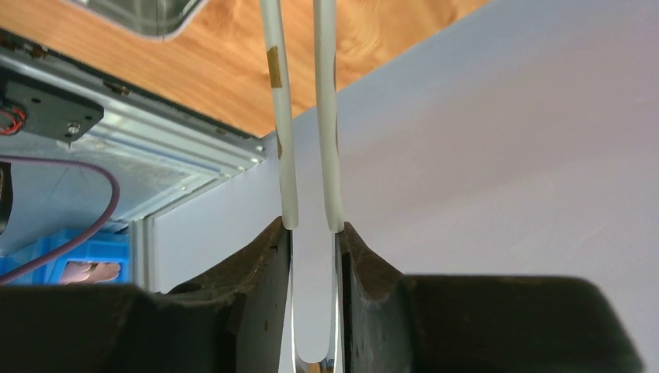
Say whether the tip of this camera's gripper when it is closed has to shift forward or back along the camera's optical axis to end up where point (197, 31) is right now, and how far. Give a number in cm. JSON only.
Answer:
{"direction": "forward", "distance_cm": 11.6}

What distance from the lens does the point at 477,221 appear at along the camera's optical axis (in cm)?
32.0

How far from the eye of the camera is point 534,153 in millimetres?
304

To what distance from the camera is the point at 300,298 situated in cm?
41.0

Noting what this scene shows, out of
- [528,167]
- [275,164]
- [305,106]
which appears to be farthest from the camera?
[275,164]

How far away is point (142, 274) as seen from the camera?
56.6 cm

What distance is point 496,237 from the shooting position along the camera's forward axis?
30.9 cm

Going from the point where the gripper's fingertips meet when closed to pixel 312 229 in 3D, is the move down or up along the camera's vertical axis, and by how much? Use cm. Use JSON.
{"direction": "down", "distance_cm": 3.8}

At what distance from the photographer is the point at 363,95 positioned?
40.6 cm

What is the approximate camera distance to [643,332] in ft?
0.81

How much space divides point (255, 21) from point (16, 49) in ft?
0.63

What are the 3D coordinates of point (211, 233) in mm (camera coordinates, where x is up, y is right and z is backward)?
(-78, -182, -528)

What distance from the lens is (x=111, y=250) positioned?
1.931 feet

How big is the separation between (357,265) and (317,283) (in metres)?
0.33

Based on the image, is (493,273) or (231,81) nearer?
(493,273)

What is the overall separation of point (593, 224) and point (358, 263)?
27.8 centimetres

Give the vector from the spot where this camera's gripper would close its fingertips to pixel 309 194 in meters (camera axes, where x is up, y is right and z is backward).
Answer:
(0.005, -0.015, -0.279)

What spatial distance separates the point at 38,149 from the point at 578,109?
1.751ft

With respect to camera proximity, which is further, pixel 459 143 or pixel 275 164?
pixel 275 164

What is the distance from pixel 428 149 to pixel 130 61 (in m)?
0.29

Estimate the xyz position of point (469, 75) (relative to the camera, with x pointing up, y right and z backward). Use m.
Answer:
(0.114, 0.150, -0.347)

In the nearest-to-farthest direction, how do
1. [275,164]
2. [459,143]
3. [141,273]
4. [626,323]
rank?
[626,323], [459,143], [275,164], [141,273]

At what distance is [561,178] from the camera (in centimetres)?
28.9

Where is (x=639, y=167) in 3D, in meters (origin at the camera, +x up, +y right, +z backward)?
(0.014, 0.250, -0.263)

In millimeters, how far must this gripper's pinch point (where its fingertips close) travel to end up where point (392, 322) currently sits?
109

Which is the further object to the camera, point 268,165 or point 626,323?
point 268,165

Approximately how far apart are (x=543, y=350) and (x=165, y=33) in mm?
226
